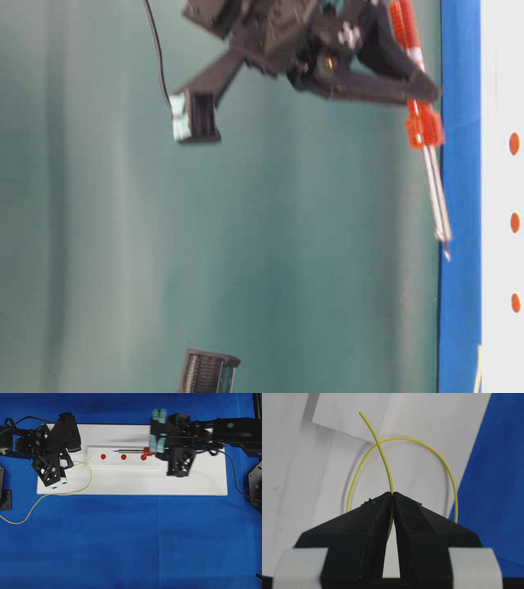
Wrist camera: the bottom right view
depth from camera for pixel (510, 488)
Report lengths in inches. The camera is 10.8 inches from pixel (510, 488).
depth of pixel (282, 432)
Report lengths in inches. About 9.1 inches from the camera.
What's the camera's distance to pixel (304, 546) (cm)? 7.2 centimetres.
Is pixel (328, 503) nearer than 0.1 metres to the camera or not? No.
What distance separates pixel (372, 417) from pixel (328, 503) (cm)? ~9.1 centimetres
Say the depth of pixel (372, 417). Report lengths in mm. Maybe 223 millimetres.
